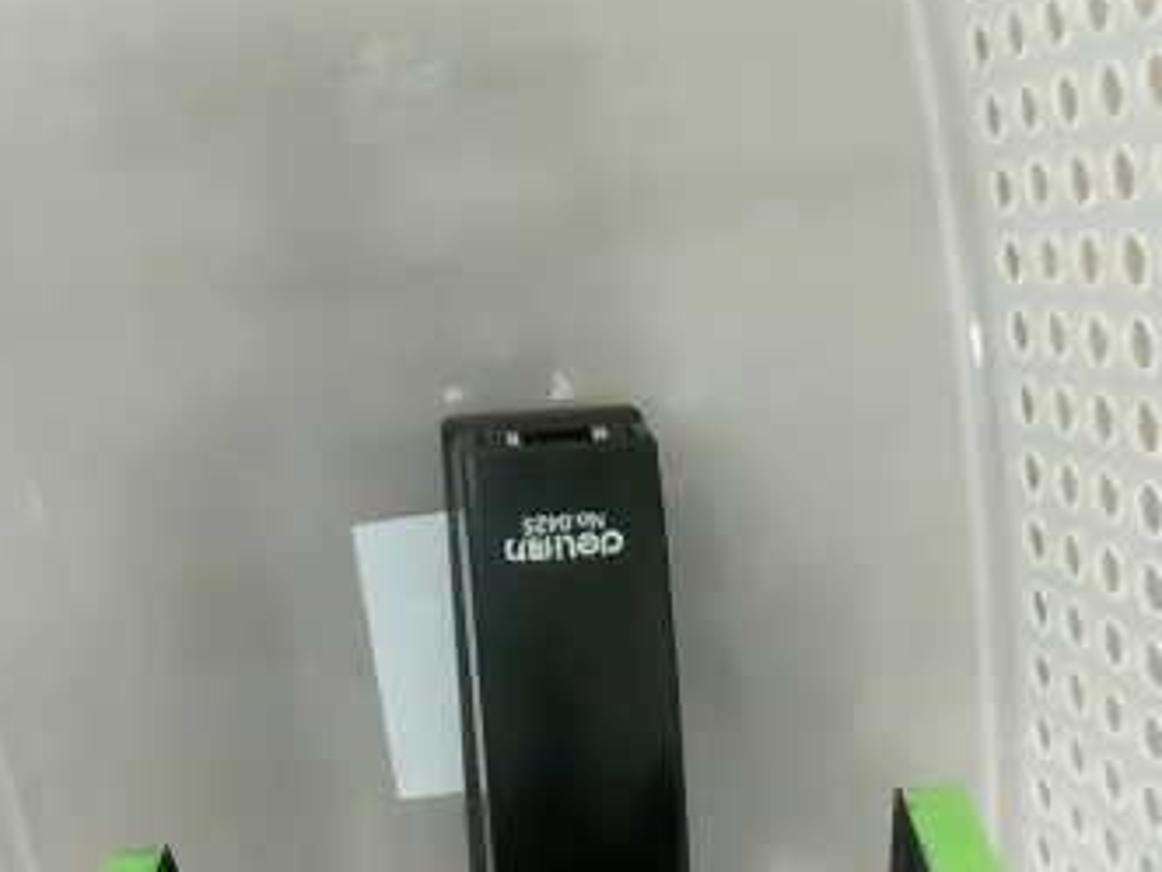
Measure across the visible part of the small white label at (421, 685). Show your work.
Real span ≈ 5.0 cm
Opposite edges: (397, 518), (437, 795)
Apparent span = √((437 - 397)² + (795 - 518)²) = 280 px
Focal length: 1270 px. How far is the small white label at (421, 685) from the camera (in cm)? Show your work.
Distance from the camera = focal length · real span / apparent span = 1270 · 5.0 / 280 = 22.7 cm
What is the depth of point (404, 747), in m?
0.217
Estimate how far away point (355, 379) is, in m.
0.206
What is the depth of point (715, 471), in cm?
20.9
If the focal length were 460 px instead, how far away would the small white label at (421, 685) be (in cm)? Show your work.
Distance from the camera = focal length · real span / apparent span = 460 · 5.0 / 280 = 8.2 cm
